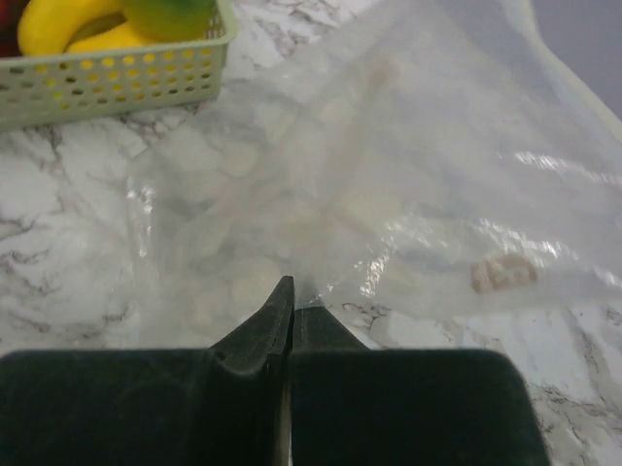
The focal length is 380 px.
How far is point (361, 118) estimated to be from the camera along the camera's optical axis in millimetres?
414

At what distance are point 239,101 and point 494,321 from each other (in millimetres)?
336

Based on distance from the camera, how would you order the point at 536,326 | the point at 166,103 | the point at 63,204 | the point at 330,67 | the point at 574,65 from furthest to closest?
the point at 574,65 > the point at 330,67 > the point at 536,326 > the point at 166,103 > the point at 63,204

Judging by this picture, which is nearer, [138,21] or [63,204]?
[138,21]

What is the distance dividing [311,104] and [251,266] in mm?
188

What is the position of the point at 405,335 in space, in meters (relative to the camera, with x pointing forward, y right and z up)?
(0.349, 0.084, -0.092)

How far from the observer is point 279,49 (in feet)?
1.368

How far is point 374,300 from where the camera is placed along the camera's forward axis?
0.352 meters

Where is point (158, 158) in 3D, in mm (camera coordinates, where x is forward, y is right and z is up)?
(344, -140, 69)

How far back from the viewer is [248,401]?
0.158 feet

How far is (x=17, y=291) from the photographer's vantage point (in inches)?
11.21

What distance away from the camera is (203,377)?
1.49 inches

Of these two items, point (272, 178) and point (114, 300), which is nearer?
point (114, 300)

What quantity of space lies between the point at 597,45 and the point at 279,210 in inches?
16.46

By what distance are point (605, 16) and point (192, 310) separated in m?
0.524

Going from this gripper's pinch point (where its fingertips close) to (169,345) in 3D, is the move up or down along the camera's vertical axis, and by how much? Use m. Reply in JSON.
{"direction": "down", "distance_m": 0.067}

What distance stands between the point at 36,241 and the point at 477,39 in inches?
21.53

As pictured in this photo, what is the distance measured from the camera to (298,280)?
34.1 cm

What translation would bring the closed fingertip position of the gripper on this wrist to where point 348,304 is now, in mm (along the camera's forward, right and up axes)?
(196, 37, -43)

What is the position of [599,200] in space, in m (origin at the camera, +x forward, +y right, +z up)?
(0.465, 0.352, 0.043)

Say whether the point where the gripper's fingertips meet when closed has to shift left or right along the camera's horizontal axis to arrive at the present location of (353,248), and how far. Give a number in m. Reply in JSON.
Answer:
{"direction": "right", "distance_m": 0.044}

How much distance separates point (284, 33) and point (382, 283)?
0.297 meters

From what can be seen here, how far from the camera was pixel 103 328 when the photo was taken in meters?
0.291

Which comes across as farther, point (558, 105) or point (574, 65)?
point (558, 105)

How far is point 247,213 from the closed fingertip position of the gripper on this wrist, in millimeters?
211

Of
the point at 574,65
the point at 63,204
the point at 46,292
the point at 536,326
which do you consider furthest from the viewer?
the point at 574,65

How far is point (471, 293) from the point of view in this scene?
38.0 cm
